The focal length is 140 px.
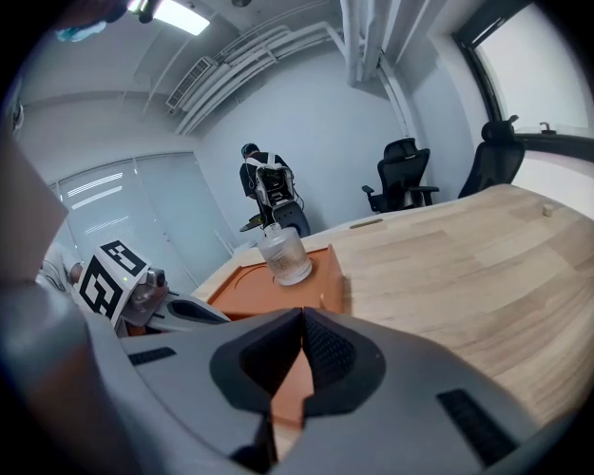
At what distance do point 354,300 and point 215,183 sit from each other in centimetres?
278.0

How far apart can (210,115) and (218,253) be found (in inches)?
98.05

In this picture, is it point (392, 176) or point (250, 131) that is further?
point (250, 131)

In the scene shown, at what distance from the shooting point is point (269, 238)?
221mm

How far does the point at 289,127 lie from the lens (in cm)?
170.7

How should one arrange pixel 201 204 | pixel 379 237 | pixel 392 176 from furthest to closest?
pixel 201 204, pixel 392 176, pixel 379 237

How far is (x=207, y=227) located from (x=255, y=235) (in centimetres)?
80.2

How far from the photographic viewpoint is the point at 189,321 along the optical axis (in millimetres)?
130

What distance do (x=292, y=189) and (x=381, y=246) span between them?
47.25 inches

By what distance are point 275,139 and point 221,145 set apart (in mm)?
989

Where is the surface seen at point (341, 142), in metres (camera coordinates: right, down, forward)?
(0.571, -1.240, 1.607)

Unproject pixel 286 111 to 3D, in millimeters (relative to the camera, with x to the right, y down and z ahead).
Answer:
(-159, -1758, 1622)

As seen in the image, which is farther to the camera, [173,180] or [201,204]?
[201,204]

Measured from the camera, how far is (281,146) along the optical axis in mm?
1845

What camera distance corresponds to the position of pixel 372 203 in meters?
1.512

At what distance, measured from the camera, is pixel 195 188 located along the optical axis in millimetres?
2033

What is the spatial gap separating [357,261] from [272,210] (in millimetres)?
1137

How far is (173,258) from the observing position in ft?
5.177

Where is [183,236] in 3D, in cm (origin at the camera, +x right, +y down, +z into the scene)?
(-162.3, -1.9, 176.7)

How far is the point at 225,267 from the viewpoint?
66.6 centimetres

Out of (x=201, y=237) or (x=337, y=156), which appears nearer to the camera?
(x=337, y=156)

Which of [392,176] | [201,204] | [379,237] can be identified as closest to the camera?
[379,237]

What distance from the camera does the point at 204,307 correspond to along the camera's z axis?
0.579ft
